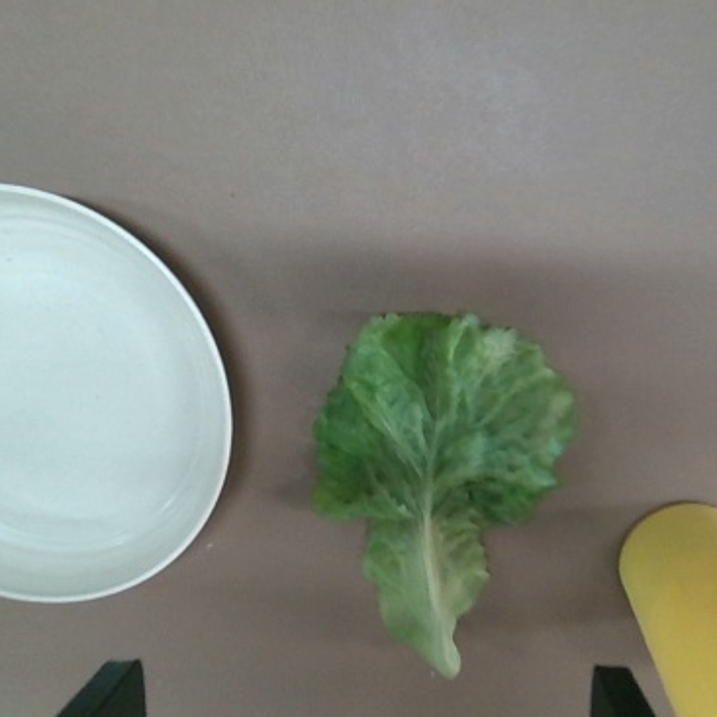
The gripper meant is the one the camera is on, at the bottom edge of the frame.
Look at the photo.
What planar nudge makes the fingers point straight at the plate at (x=18, y=390)?

Left by 18.3 cm, then up by 4.5 cm.

How much higher or lower than the tool line is the lettuce at (x=445, y=424), as seen by the wrist camera?

Up by 3.1 cm.

Estimate the left/right move needed to align the gripper with the lettuce at (x=445, y=424).

Right by 2.1 cm.

How far is the plate at (x=18, y=390) beyond where the jaws currently end, along the gripper axis?

Approx. 20.6 cm.

Determine if the end effector, advanced 8 cm along its pointing direction, would still be short of the lettuce at (x=445, y=424).

Yes.

